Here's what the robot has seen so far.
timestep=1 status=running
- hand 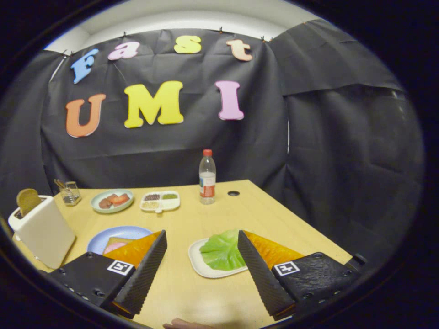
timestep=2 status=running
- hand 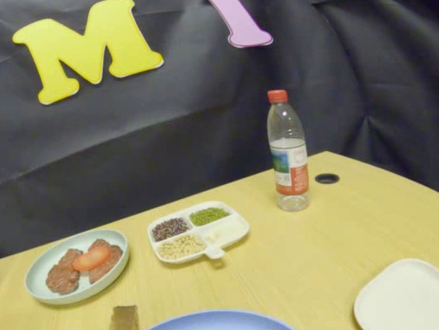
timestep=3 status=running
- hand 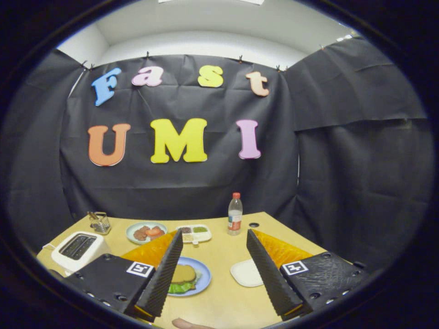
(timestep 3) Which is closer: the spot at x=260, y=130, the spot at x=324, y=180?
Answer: The nearer one is the spot at x=324, y=180.
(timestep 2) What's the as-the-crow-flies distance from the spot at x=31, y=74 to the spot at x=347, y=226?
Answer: Roughly 82.6 cm in a straight line.
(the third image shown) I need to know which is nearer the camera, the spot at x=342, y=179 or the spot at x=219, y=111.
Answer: That's the spot at x=342, y=179.
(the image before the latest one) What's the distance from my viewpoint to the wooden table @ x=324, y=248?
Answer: Roughly 35.7 cm from the viewpoint.
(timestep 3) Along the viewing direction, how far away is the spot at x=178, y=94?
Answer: Somewhere near 87.6 cm.
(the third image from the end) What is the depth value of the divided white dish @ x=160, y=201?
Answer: Close to 53.8 cm.
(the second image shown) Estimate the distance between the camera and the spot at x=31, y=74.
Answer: Roughly 55.8 cm from the viewpoint.
